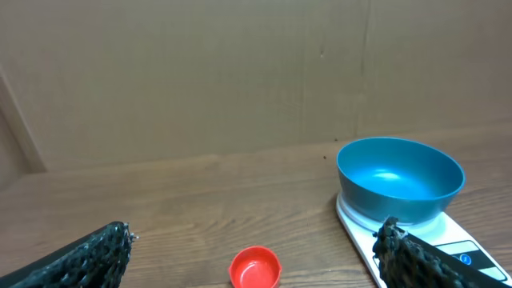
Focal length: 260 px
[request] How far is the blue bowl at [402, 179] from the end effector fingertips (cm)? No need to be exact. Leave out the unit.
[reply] 42
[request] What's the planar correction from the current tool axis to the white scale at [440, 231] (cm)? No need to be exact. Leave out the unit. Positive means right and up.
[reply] 26, -20
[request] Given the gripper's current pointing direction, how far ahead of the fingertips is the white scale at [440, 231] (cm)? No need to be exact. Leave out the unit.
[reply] 20
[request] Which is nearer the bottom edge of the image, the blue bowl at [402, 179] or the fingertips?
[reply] the fingertips
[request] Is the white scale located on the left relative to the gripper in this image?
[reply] no
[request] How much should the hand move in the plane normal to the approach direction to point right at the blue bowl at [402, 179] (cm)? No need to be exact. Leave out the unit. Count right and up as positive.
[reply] 25, -17
